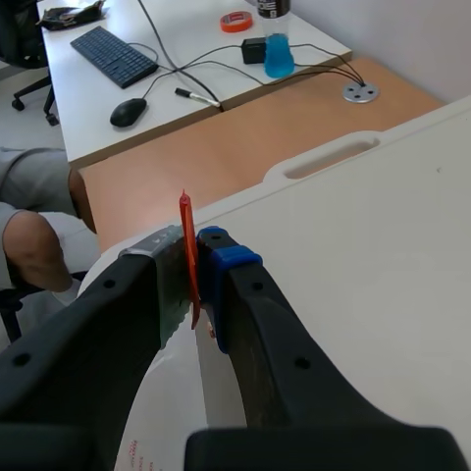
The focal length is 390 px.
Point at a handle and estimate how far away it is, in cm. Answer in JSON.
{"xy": [351, 144], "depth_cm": 39.5}
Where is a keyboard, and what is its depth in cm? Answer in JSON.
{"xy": [119, 61], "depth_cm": 100.1}
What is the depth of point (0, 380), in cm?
5.9
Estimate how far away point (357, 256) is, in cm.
30.3
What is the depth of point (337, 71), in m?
0.846
